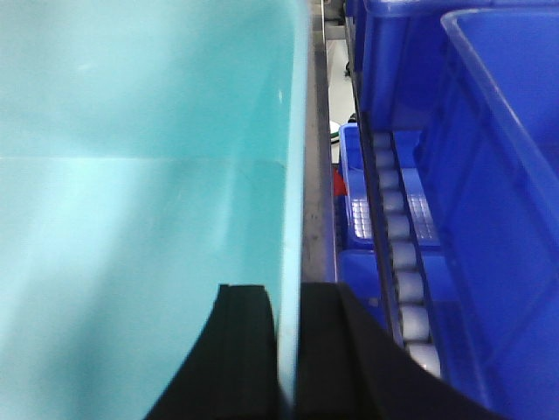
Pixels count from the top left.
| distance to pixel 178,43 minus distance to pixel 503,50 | -235 millimetres |
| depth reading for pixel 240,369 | 82 millimetres |
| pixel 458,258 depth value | 401 millimetres |
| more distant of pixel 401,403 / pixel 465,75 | Pixel 465,75 |
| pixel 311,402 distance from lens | 77 millimetres |
